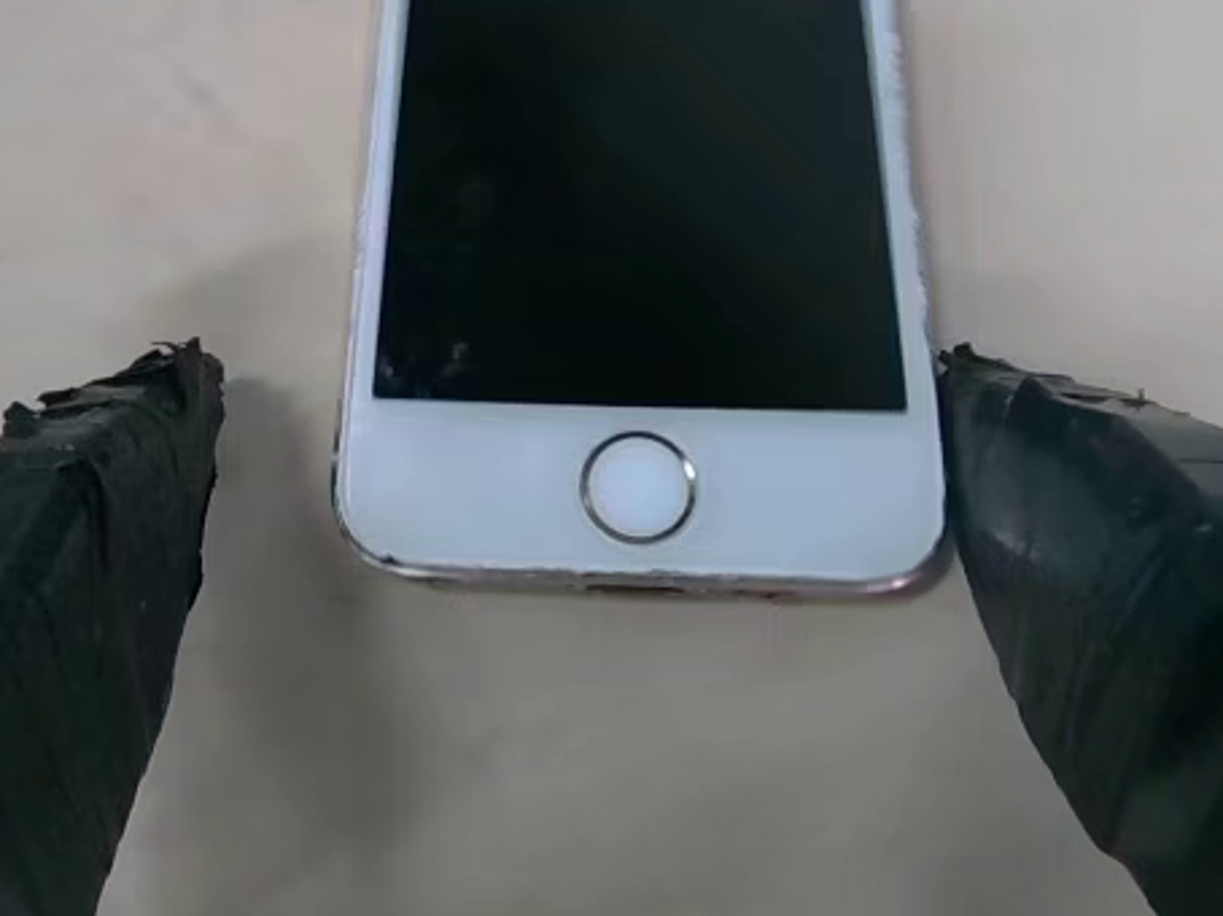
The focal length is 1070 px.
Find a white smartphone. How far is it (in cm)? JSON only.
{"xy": [637, 351], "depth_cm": 9.9}
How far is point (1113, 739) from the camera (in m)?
0.07
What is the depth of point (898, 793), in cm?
8.9
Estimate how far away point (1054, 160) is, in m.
0.11
